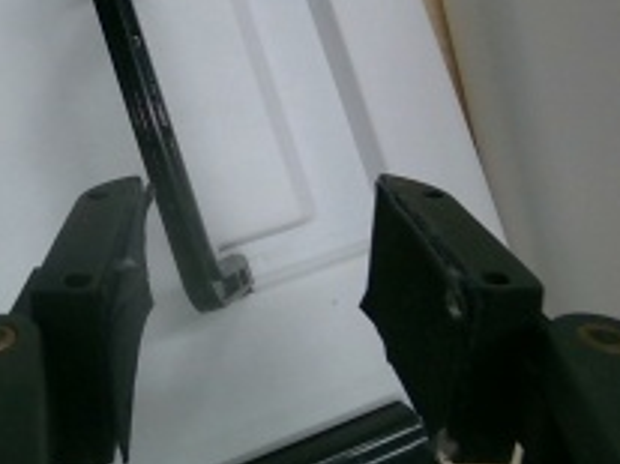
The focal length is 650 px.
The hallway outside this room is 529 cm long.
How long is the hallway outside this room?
529 cm

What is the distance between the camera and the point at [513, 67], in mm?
217

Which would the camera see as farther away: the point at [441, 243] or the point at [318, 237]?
point at [318, 237]

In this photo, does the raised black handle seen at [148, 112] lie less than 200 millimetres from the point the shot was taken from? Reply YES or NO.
YES

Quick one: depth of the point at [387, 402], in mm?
200

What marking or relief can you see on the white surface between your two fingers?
straight, angled grooves or ridges

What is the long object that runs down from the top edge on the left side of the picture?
a black handle

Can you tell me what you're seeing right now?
Two dark gripper fingers are open in front of a white panelled surface with a black handle at the upper left and another glossy black bar at the bottom.

